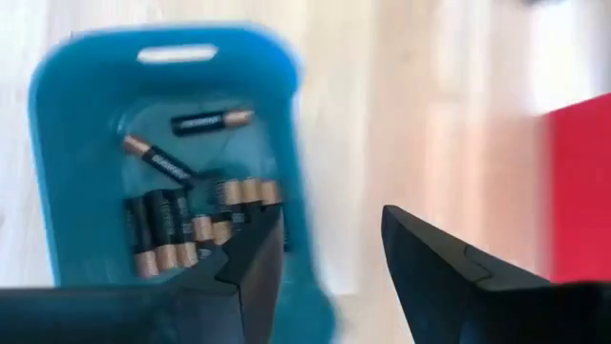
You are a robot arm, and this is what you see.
<question>Which edge of the small battery at (143, 247), right or left as the camera sees it, should a person grab to hold it at the end farthest from the gripper?</question>
<answer>left</answer>
<question>Would it be wrong to say the small battery at (143, 247) is in the right half of the picture?</question>
<answer>yes</answer>
